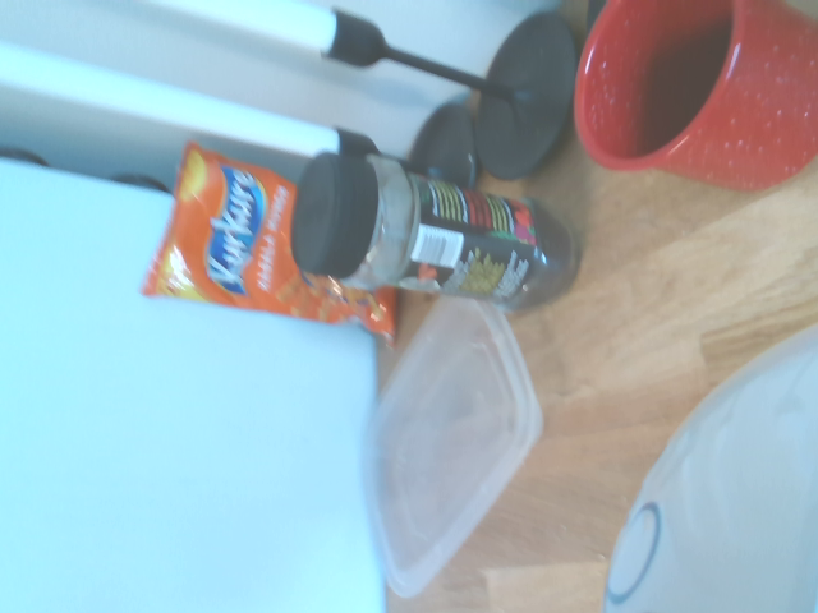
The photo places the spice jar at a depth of 382 millimeters.
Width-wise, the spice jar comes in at 59 millimeters.
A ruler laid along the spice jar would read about 161 millimeters.
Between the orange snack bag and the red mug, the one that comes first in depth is the red mug.
